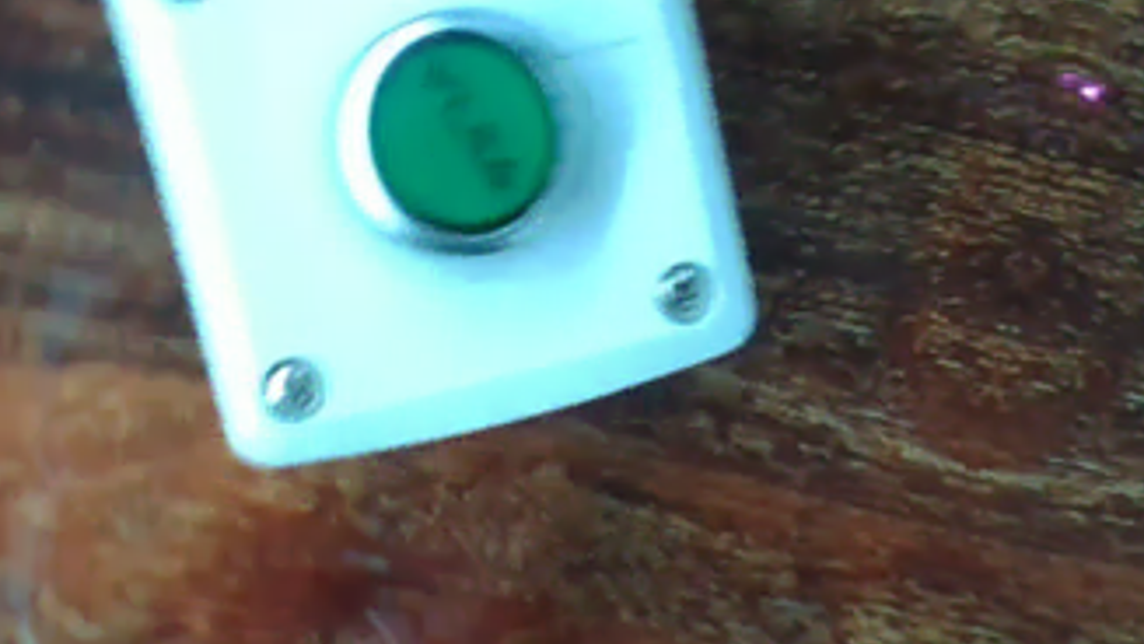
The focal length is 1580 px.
Measure the width of the green button from the image.

approx. 2.2 cm

How far back from the lens is the green button?

approx. 18.4 cm

